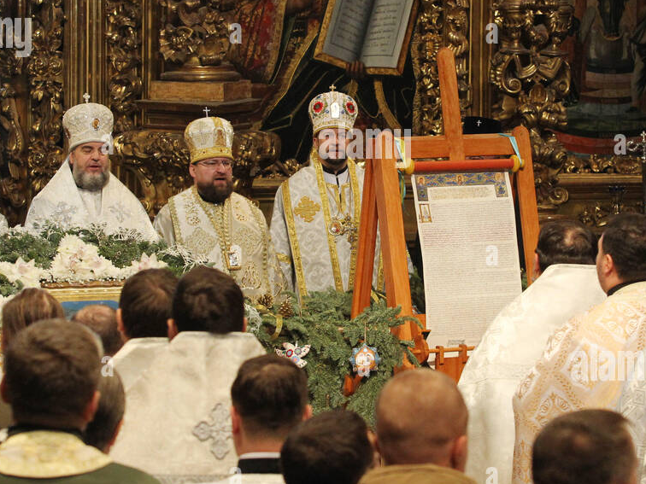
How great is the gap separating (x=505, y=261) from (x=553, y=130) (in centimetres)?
403

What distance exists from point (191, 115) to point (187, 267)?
3.08m

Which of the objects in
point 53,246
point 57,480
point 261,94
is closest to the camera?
point 57,480

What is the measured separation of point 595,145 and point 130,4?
13.4 ft

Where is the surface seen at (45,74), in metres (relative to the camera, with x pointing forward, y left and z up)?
(10.86, 2.02, 1.22)

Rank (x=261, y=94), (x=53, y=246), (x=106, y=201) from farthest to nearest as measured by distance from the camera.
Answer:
(x=261, y=94), (x=106, y=201), (x=53, y=246)

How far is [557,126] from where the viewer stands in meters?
11.6

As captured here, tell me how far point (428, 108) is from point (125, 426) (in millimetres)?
6982

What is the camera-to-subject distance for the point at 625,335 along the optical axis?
5.62 metres

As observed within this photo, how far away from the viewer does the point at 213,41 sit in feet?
36.1

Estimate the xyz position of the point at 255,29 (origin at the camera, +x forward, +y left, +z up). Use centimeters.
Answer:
(1153, 52, 166)

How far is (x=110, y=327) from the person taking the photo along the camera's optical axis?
5.54m

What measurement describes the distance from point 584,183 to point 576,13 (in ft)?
4.82

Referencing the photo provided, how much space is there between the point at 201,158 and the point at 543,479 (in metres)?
6.27

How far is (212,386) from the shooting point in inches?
201

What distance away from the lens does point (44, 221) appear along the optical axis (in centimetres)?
828

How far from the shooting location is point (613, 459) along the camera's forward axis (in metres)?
3.57

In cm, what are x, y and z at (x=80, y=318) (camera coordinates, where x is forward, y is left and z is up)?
(548, 89, -28)

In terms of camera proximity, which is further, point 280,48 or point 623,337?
point 280,48

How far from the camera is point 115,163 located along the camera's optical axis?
10994 millimetres

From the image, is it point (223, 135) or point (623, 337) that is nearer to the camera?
point (623, 337)

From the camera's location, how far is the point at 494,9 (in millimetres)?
11624
